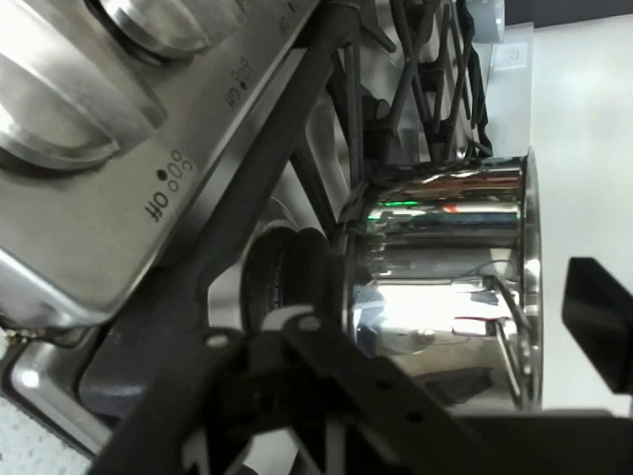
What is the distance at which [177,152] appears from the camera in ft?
0.70

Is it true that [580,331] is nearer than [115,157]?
Yes

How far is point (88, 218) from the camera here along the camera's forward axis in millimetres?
181

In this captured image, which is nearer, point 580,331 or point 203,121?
point 580,331

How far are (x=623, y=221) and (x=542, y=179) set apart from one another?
0.17m

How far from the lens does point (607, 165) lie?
0.99m

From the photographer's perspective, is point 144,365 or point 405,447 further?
point 144,365

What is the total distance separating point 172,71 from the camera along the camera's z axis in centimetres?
22.2

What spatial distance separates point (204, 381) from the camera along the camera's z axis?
0.339ft

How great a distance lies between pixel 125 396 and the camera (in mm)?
184

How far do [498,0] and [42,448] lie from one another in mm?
889

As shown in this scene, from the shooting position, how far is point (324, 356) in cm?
10.9

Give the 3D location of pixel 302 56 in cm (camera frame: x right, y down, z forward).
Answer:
(-0.7, -10.1, 31.1)

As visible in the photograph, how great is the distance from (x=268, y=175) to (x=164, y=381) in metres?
0.16

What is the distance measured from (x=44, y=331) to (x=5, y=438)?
0.03 meters

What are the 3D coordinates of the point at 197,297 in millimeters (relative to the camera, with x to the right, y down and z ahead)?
(-43, 22, 207)

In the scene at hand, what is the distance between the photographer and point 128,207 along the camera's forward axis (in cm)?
19.2

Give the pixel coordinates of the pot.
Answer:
[431,254]
